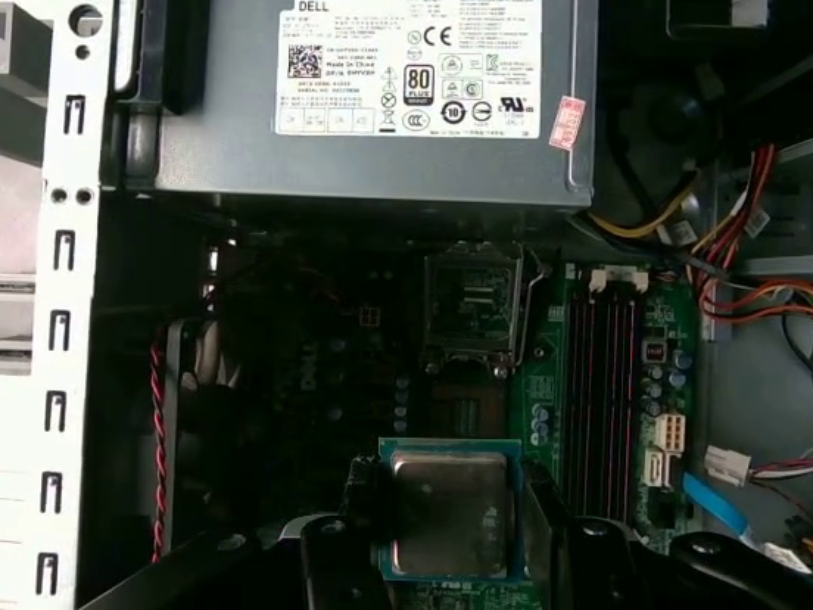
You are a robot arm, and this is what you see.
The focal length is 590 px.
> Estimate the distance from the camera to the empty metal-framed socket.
12.1 inches
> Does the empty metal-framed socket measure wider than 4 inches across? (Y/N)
N
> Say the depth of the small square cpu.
5.9 inches
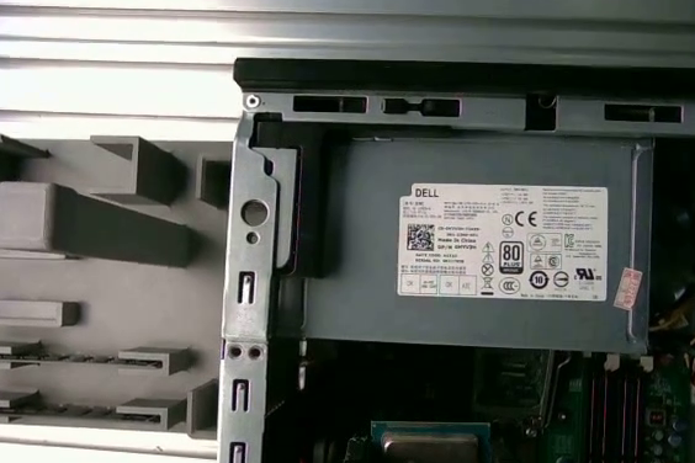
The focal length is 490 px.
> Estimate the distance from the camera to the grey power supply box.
7.2 inches
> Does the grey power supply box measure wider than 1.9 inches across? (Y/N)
Y
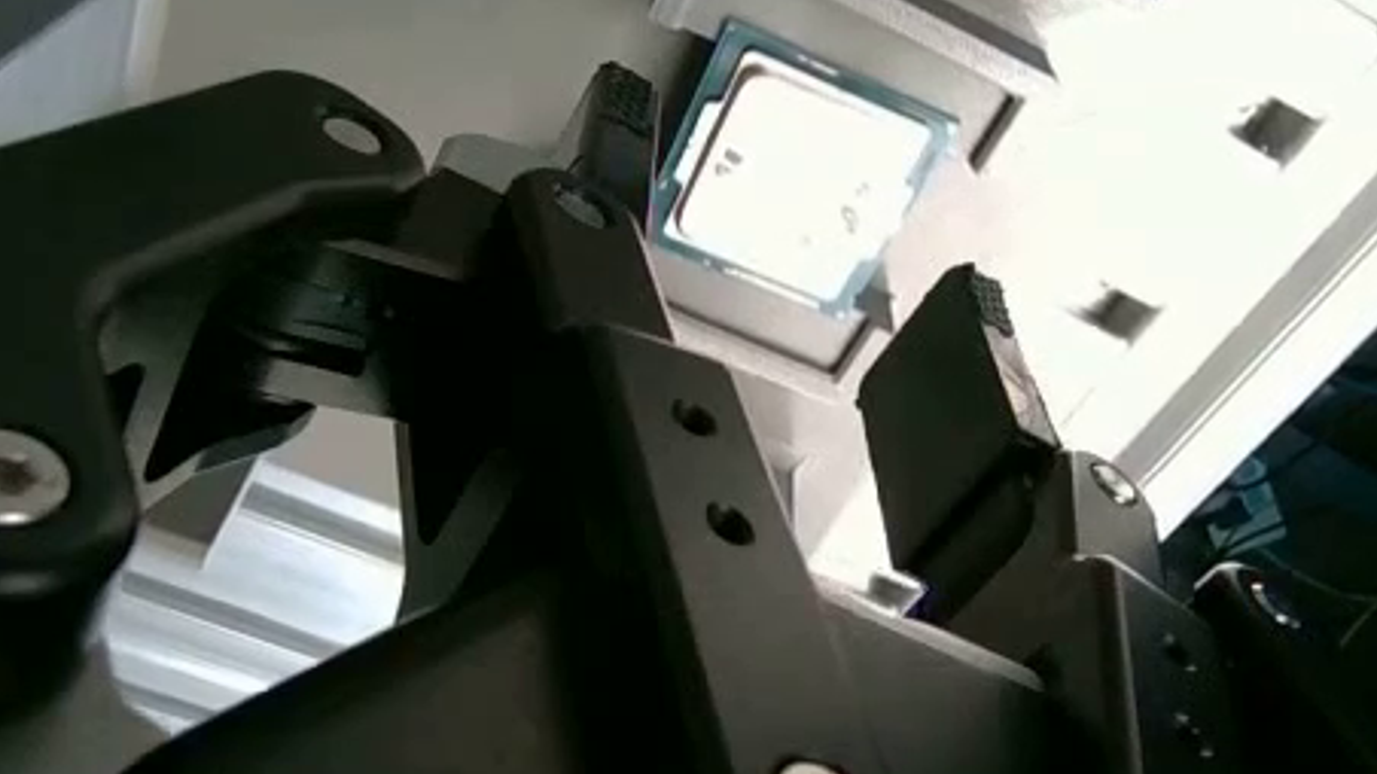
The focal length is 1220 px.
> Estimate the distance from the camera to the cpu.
7.1 inches
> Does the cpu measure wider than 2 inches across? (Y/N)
N
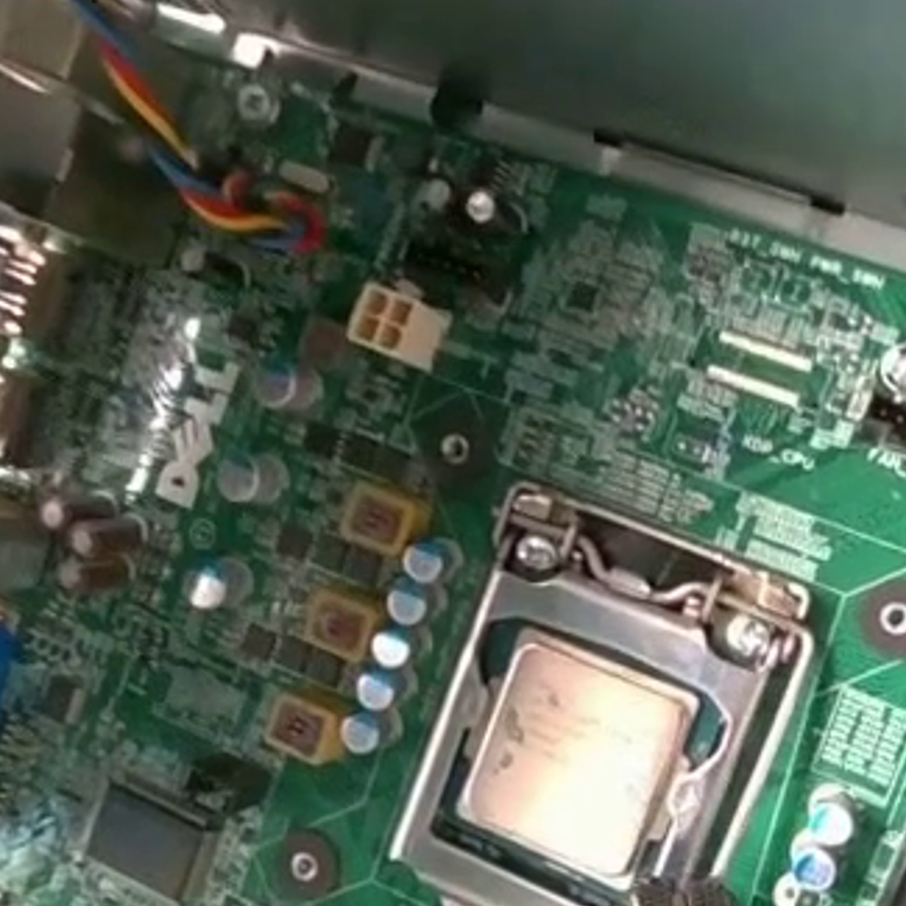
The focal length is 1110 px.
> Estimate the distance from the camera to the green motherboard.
7.6 inches
